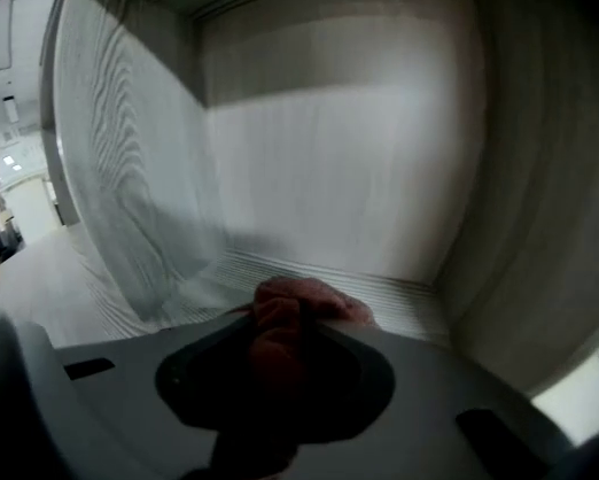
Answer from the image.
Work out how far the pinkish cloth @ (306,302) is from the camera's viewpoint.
9.4 centimeters

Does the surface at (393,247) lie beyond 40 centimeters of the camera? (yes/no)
no

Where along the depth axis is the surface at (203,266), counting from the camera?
17.2 centimeters

